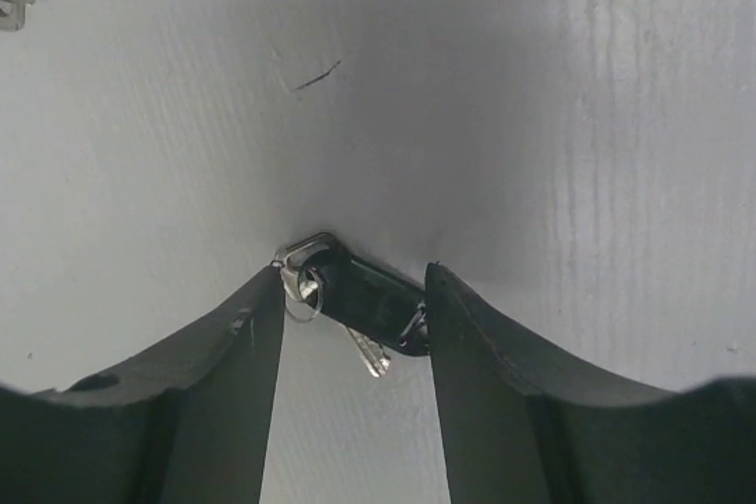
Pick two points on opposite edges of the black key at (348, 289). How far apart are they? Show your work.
Real size ~ 5.2 cm
Endpoints: (296, 243), (424, 356)
Size in the image = sqrt((424 - 296)**2 + (356 - 243)**2) = 171 px
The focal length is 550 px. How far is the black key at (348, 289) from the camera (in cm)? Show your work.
Depth = focal length * real size / size in the image = 550 * 5.2 / 171 = 16.7 cm
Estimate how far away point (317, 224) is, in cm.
16.0
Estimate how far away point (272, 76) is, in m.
0.145
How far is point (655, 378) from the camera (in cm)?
15.7
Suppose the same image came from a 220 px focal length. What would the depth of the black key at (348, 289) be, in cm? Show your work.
Depth = focal length * real size / size in the image = 220 * 5.2 / 171 = 6.7 cm
